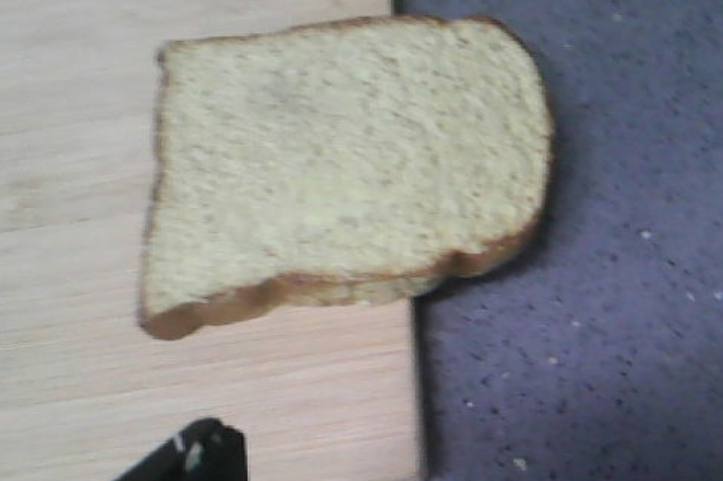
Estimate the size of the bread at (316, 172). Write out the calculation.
Real span ~ 13.8 cm
Edge pixels: (154, 192), (549, 144)
Apparent span = sqrt((549 - 154)**2 + (192 - 144)**2) = 398 px
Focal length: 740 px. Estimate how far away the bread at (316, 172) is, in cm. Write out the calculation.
Depth = focal length * real span / apparent span = 740 * 13.8 / 398 = 25.7 cm
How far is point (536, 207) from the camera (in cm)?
24.6
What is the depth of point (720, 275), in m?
0.26
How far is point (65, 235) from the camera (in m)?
0.28
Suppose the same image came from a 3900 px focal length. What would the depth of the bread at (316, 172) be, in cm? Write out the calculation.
Depth = focal length * real span / apparent span = 3900 * 13.8 / 398 = 135.2 cm
